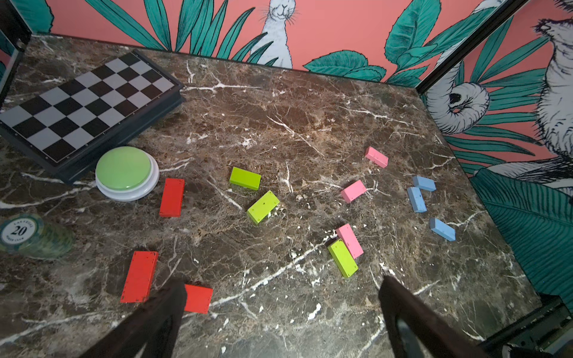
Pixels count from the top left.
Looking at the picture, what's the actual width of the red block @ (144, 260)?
~3.3 cm.

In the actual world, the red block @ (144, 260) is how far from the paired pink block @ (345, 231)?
~35.1 cm.

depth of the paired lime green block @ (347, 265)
~38.1 cm.

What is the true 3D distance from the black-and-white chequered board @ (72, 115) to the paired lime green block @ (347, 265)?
~52.8 cm.

